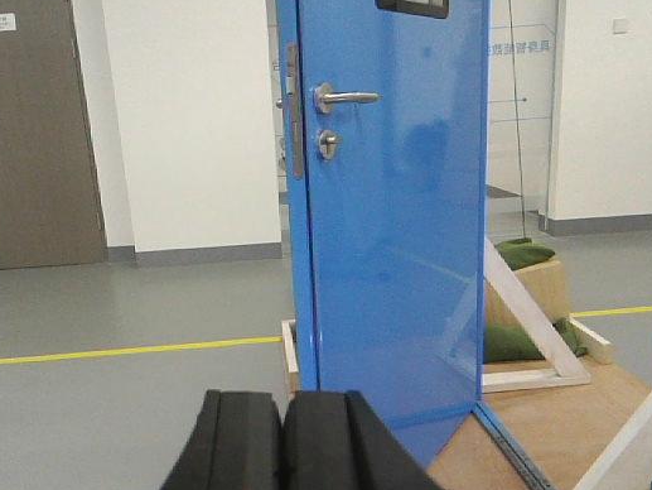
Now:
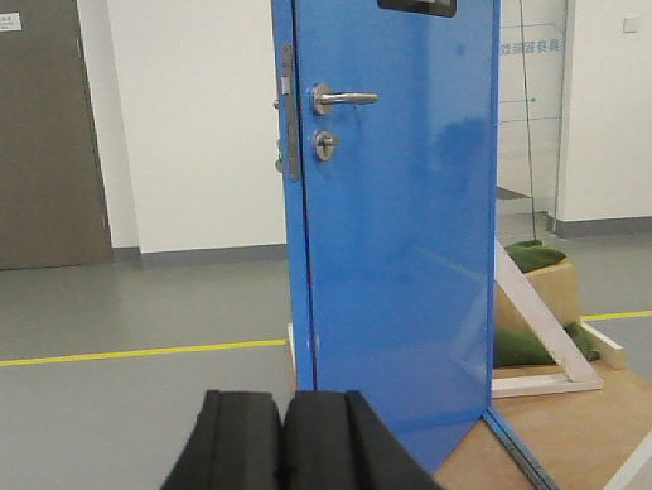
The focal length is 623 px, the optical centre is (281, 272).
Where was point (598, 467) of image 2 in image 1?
[584, 459]
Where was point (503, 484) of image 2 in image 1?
[492, 476]
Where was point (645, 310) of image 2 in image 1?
[633, 306]
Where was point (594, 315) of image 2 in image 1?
[583, 311]
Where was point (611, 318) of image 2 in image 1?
[599, 315]
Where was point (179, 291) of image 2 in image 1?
[174, 289]
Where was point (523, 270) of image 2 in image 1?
[513, 268]
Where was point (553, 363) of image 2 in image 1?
[541, 358]
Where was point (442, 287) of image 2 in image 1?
[432, 283]
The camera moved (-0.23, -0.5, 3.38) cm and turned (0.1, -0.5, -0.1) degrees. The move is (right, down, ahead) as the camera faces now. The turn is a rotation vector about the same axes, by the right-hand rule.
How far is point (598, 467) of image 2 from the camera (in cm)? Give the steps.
Match in image 1: (584, 459)
Lens distortion: small
Without the rotation = (584, 459) rotated by (-0.1, 0.5, 0.1) degrees = (591, 462)
Parallax in x = 591 - 598 = -7 px, too small to triangulate
Depth ≈ 163.2 cm
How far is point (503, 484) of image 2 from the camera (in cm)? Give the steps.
Match in image 1: (492, 476)
Lens distortion: small
Without the rotation = (492, 476) rotated by (-0.1, 0.5, 0.1) degrees = (498, 478)
Parallax in y = 478 - 484 = -6 px, too small to triangulate
Depth ≈ 157.5 cm
